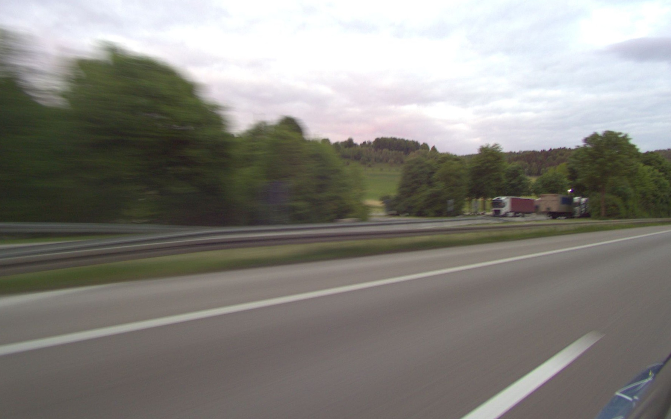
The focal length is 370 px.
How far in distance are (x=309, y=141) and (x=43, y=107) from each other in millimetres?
27795

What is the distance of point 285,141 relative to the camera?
34.0m

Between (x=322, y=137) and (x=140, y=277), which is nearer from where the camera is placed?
(x=140, y=277)

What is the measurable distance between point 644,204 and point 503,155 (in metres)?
25.6

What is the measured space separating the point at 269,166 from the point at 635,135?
46.5m

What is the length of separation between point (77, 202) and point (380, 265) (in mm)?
18113

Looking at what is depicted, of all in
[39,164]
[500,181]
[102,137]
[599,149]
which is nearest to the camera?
[39,164]

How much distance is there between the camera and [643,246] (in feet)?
53.1

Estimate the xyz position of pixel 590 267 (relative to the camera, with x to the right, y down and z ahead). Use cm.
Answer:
(668, 146, 995)

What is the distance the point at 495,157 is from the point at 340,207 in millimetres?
49878

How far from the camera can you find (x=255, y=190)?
3400 cm

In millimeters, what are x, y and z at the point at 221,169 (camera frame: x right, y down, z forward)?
(-8175, -2774, 26686)

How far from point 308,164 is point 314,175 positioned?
1917 millimetres

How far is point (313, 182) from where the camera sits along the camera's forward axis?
36.6m

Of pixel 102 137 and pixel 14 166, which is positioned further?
pixel 102 137

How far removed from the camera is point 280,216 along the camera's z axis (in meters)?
33.3

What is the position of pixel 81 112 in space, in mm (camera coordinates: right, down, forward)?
(-15101, -5547, 21855)

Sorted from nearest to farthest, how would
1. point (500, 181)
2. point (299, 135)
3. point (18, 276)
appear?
point (18, 276), point (299, 135), point (500, 181)

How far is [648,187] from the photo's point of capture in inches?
2399

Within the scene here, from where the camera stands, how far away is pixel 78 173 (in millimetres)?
20941

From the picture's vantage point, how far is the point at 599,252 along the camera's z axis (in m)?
13.5

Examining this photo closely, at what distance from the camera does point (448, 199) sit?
6739 cm

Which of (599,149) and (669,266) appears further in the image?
(599,149)
